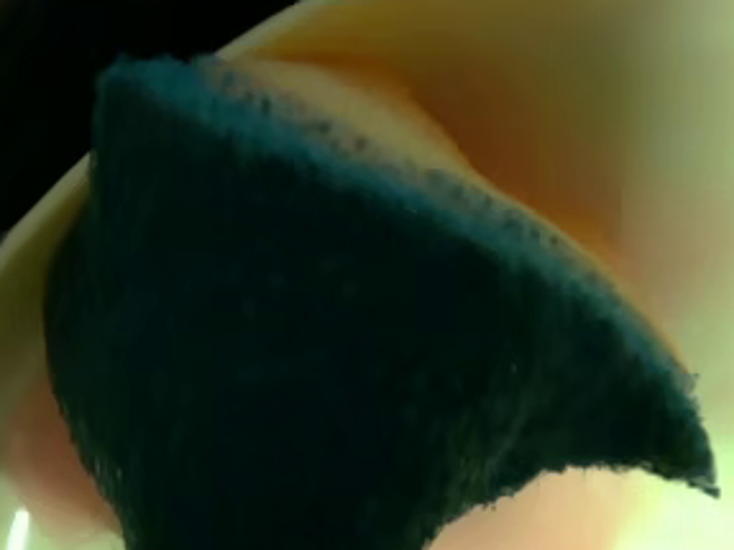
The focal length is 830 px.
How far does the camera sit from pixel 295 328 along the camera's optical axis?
0.208 ft

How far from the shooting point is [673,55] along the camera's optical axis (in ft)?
0.28

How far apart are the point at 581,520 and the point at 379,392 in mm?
51

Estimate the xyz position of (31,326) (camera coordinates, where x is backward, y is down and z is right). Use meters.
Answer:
(-0.082, 0.005, -0.035)

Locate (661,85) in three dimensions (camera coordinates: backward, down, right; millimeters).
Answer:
(-87, -18, 28)

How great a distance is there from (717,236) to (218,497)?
60mm

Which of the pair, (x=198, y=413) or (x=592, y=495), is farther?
(x=592, y=495)

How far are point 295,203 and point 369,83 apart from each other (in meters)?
0.02

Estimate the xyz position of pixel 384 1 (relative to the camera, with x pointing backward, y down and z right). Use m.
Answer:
(-0.079, -0.025, 0.001)

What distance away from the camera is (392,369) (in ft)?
0.21

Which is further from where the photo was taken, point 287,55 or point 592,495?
point 592,495

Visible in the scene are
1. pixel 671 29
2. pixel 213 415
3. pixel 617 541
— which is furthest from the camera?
pixel 617 541

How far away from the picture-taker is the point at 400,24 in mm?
81

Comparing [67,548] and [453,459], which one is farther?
[67,548]

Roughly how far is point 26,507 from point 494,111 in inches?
2.66

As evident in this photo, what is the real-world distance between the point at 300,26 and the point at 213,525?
0.151 feet

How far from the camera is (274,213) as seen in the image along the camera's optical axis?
6.4 centimetres

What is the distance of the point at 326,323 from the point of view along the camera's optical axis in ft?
0.21

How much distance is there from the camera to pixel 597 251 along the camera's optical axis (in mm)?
94

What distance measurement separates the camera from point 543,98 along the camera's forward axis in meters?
0.09

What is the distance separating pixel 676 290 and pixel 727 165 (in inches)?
0.55

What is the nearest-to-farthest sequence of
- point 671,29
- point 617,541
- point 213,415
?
point 213,415
point 671,29
point 617,541

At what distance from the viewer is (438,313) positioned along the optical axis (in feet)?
0.21
